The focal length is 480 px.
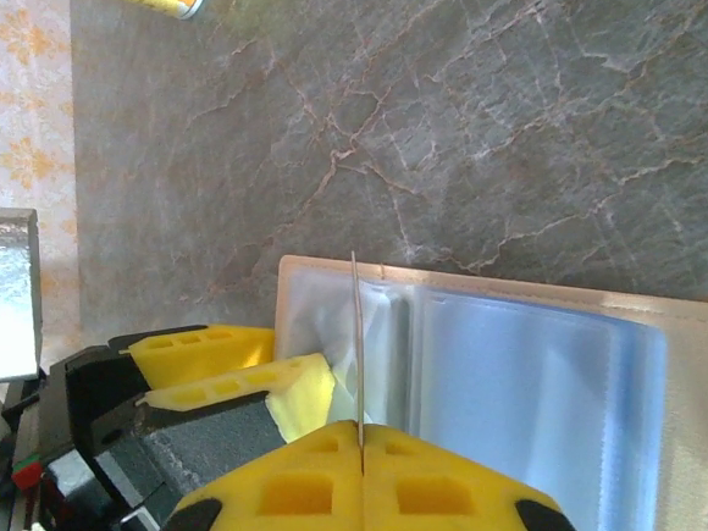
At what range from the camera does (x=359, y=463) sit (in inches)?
2.91

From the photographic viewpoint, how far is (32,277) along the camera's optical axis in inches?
4.95

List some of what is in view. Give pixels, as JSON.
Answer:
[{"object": "thin credit card", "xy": [358, 346]}]

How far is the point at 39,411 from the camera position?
14.9 cm

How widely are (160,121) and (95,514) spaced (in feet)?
0.85

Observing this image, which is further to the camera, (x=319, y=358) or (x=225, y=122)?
(x=225, y=122)

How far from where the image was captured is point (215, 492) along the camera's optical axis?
6.6 centimetres

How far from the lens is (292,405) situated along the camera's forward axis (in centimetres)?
15.2

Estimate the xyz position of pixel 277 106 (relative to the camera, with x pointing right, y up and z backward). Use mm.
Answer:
(-34, 71, -214)

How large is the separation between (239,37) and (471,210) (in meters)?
0.17

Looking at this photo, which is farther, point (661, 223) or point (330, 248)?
point (330, 248)

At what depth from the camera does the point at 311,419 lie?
0.16m

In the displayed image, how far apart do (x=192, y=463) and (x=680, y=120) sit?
14.8 centimetres

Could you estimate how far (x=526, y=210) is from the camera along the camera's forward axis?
0.12 metres

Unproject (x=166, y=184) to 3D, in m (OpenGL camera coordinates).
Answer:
(-0.124, 0.053, -0.318)

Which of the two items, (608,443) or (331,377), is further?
(331,377)

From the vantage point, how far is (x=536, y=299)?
12.1 cm

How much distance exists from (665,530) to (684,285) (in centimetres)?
5.1
